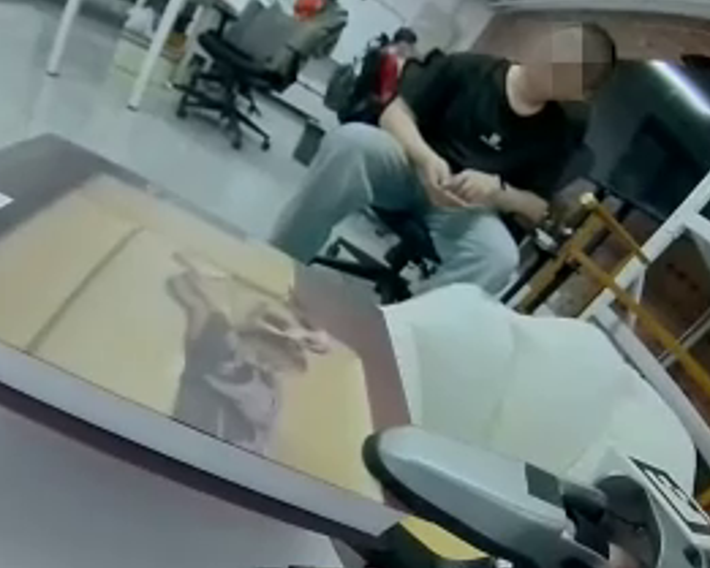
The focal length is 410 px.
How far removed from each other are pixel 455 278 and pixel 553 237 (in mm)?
1167

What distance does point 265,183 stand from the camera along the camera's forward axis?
7.154ft

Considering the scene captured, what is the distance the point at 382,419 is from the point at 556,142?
1302 mm

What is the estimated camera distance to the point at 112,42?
3077 mm

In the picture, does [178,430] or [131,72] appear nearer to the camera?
[178,430]

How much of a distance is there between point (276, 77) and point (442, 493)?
8.752 ft

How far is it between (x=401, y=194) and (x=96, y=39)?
10.874 feet

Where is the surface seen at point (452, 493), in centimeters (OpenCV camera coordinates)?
(3.8, 7.4, 13.6)

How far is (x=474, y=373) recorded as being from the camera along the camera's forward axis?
616mm

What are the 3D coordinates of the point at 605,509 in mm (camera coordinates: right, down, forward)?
(111, 90, 150)

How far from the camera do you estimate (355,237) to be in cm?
216.4

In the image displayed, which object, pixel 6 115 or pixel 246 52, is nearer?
pixel 6 115

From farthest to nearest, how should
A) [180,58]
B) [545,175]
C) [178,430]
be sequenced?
[180,58] → [545,175] → [178,430]

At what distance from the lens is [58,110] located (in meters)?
1.472

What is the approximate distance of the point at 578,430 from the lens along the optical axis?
61.4 centimetres

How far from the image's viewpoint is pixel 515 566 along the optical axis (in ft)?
0.460

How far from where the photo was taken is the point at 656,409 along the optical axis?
0.614 meters

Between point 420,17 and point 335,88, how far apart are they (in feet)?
6.680

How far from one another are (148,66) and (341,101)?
1.888 m

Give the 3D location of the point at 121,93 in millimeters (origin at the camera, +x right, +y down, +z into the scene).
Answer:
(-1265, -1138, 2067)

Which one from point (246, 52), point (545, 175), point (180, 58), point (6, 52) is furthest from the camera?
point (180, 58)

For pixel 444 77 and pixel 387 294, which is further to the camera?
pixel 387 294

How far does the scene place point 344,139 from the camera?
1.007 meters
